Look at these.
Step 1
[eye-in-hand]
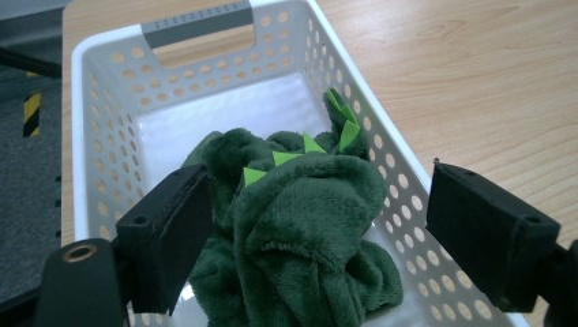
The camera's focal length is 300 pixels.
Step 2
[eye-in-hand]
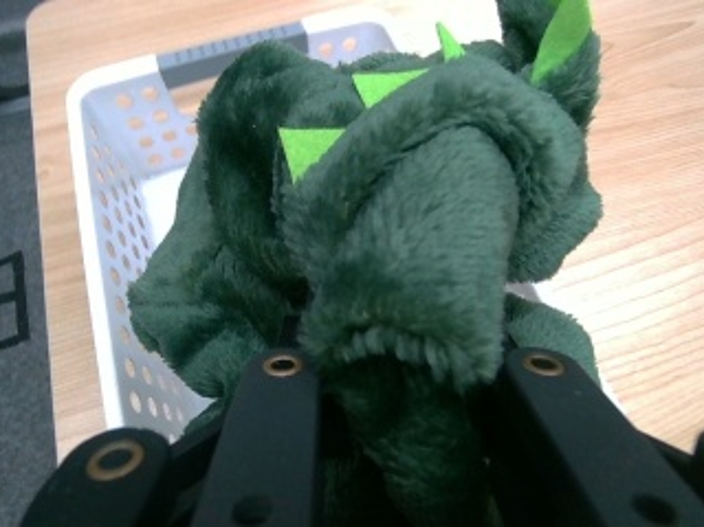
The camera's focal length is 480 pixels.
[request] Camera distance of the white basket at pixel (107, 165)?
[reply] Roughly 242 mm.
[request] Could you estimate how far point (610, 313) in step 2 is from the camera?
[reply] It's about 268 mm away.
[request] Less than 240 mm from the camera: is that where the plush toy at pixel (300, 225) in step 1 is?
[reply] yes
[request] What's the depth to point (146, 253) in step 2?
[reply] 259 mm.
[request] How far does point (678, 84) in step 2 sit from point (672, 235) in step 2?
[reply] About 128 mm apart.
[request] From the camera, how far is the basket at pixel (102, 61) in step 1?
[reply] I'd say 207 mm.
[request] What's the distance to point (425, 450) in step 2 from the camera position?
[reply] Roughly 74 mm.
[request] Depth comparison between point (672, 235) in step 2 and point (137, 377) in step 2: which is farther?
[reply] Point (672, 235) in step 2 is further.
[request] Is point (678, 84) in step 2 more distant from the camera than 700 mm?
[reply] no
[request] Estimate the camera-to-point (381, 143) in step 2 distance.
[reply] Roughly 75 mm from the viewpoint.
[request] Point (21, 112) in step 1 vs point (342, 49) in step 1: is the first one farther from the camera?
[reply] yes
